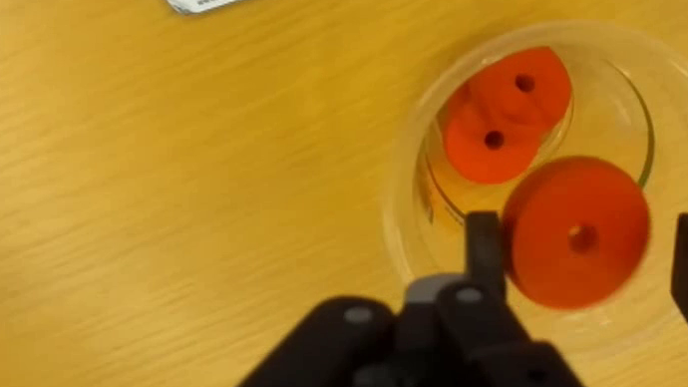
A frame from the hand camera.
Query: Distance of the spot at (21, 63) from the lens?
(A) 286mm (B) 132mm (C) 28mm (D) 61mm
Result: (A) 286mm
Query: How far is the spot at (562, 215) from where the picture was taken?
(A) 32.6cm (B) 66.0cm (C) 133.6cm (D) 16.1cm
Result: (D) 16.1cm
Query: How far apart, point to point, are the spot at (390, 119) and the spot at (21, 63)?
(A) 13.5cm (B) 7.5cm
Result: (A) 13.5cm
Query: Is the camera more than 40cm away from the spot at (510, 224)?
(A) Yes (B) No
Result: (B) No
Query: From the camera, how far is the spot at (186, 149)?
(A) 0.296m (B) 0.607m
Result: (A) 0.296m
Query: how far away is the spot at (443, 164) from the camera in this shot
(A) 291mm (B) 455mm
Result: (A) 291mm
